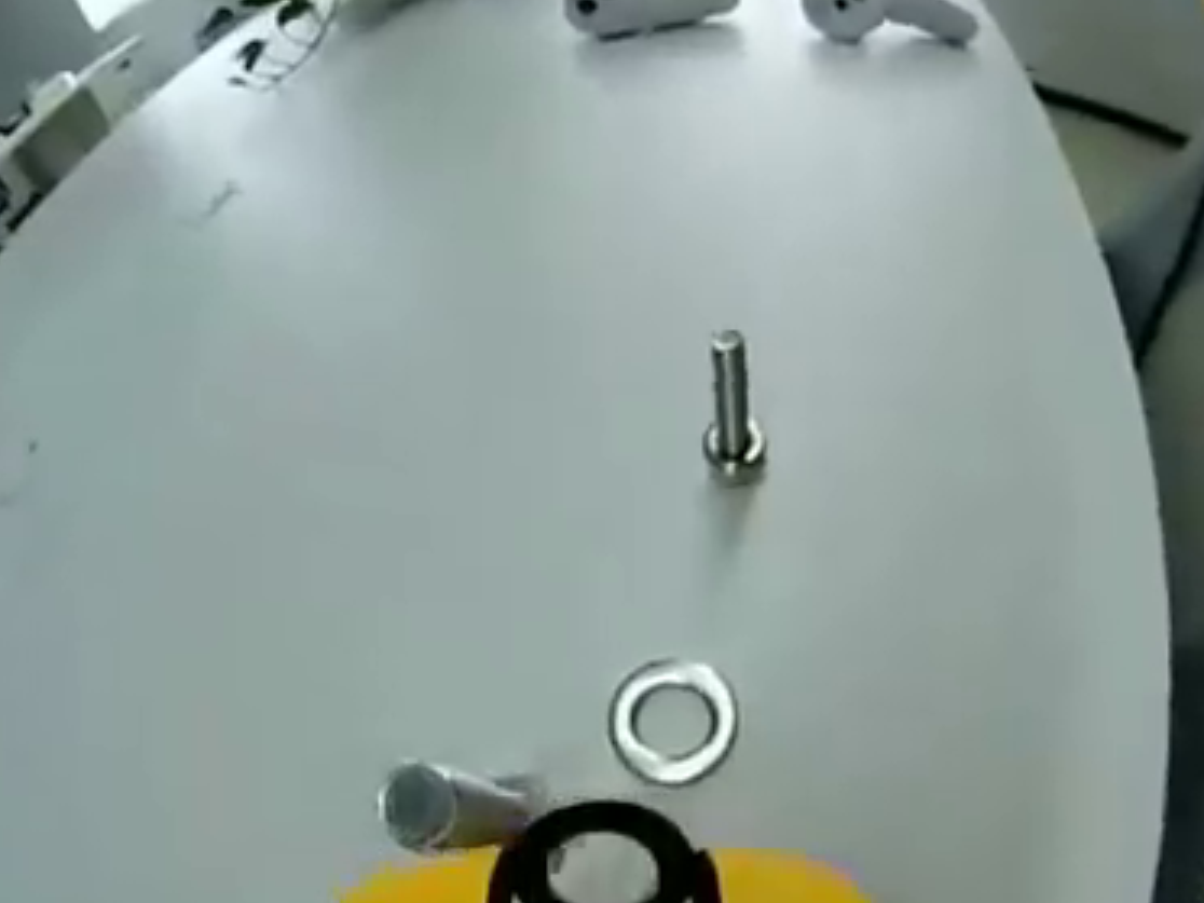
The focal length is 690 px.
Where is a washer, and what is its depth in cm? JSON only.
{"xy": [665, 674], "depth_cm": 20.0}
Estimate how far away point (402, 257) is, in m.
0.320
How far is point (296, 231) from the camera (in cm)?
36.3
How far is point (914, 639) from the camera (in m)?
0.188
